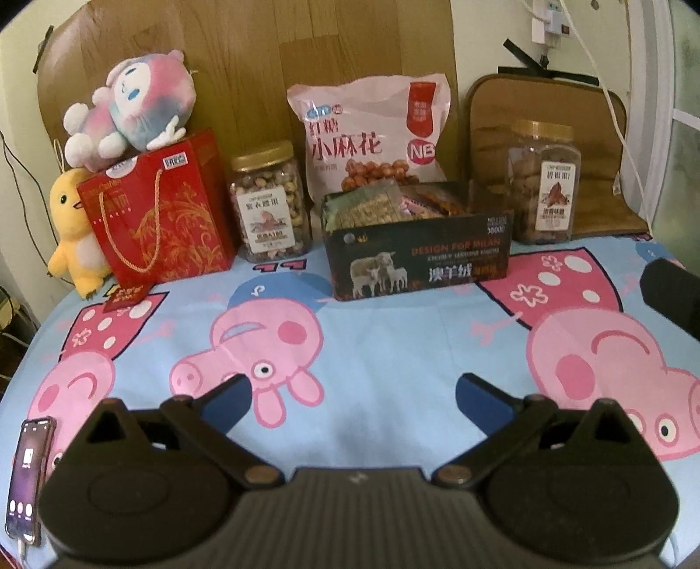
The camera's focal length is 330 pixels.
Distance from camera to point column 129, row 274: does it exceed 20 cm?
[a] No
[b] Yes
b
If I drew a straight line from point column 156, row 228 to point column 129, row 274, how long would it be?
[a] 23.3 cm
[b] 12.8 cm
b
Please compute the straight-line distance between point column 333, row 215 and point column 105, row 217.
[a] 17.7 cm
[b] 31.8 cm
b
How far is point column 105, row 217 from where the picture was taken?
[a] 33.2 cm
[b] 85.2 cm
[c] 53.2 cm
a
